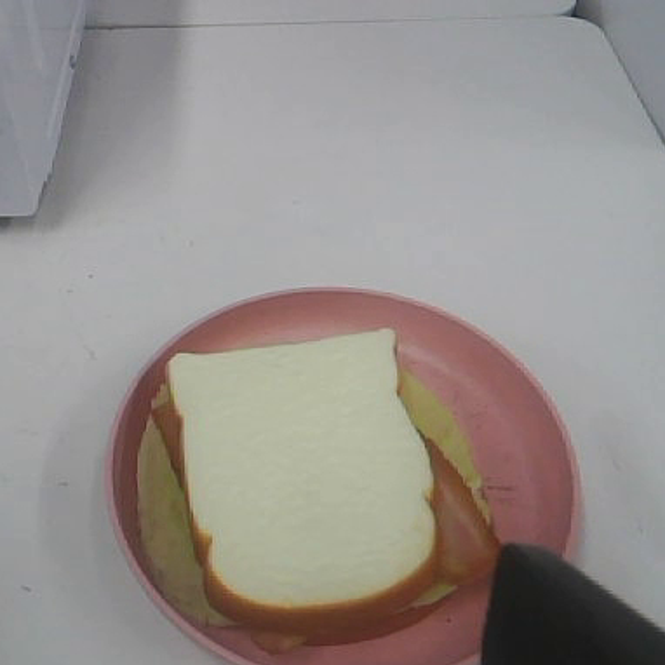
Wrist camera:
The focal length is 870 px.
Is the round pink plate @ (533,436) leftwards compared to the claw? Answer yes or no.
Answer:
no
Looking down the gripper's axis, how far ahead of the tips is the round pink plate @ (533,436), in m? Round it.
Answer:
0.26
Say whether the white-bread sandwich @ (303,481) is less than 0.5 m from the pincer tips. Answer yes or no.
Answer:
yes
